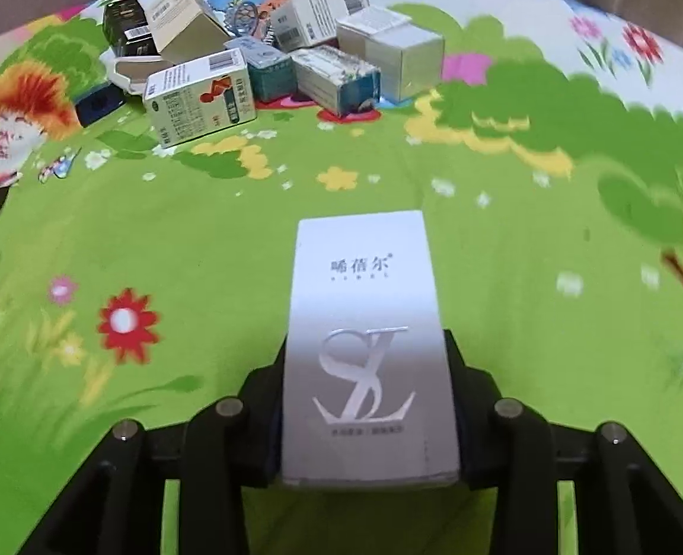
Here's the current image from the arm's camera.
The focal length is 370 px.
Operator: is point (156, 469) further away than 29 millimeters from cam
Robot: yes
Operator: What's the camera's distance to point (320, 165)?
Robot: 186 millimeters
Operator: Distance from point (670, 233) to point (320, 165)?
Robot: 205 millimeters
